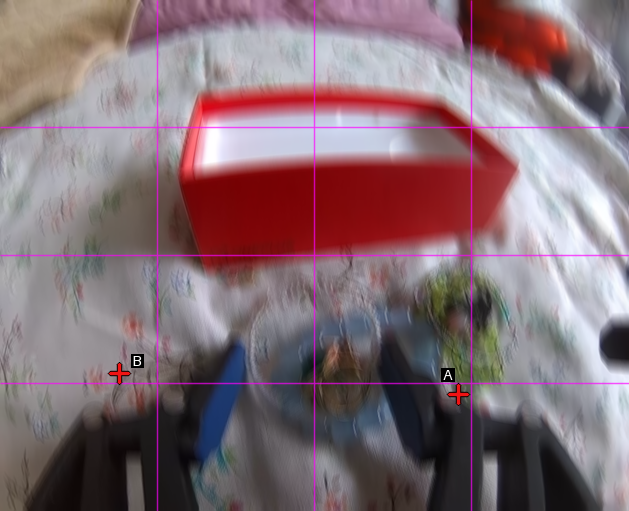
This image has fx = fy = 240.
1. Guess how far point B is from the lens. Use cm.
about 9.8 cm
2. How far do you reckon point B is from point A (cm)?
about 15.3 cm
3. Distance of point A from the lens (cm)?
about 11.3 cm
